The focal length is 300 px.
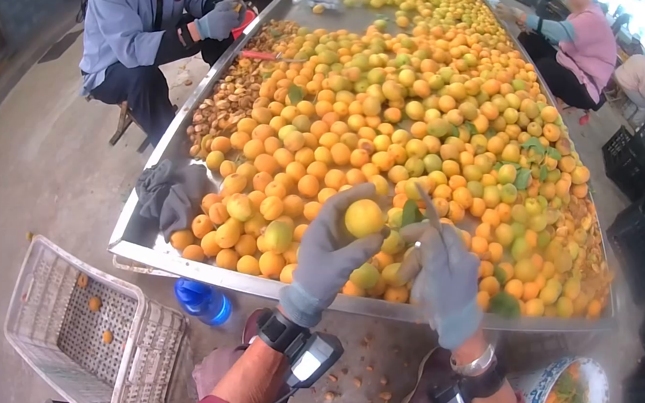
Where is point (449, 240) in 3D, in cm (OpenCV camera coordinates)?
(12.3, 3.6, 26.8)

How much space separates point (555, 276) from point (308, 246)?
1.648ft

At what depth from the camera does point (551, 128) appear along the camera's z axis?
1.731ft

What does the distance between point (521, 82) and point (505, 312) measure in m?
0.643

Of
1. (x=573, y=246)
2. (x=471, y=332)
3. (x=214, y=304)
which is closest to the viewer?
(x=471, y=332)

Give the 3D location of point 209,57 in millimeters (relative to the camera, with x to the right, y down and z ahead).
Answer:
(-457, -588, 1041)

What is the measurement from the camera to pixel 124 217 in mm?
438

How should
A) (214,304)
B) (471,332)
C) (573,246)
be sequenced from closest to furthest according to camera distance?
(471,332), (573,246), (214,304)

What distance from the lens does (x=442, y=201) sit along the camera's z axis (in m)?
0.510

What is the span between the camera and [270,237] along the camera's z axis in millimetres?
429

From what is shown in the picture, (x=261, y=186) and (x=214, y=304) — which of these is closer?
(x=261, y=186)

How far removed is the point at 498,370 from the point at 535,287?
274 millimetres

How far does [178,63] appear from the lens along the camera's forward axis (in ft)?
4.764

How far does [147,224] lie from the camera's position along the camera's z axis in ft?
1.535

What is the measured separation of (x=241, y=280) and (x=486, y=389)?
348 mm

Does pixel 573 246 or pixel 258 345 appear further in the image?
pixel 573 246

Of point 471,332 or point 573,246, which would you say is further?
point 573,246

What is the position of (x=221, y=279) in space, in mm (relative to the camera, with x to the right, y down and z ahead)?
(-145, 109, 395)

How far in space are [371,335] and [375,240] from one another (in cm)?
58.9

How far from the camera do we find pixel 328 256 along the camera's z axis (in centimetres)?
28.9

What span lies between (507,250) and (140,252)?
66.8 centimetres

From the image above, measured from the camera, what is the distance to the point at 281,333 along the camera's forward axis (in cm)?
27.9

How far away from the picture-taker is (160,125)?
2.683 feet
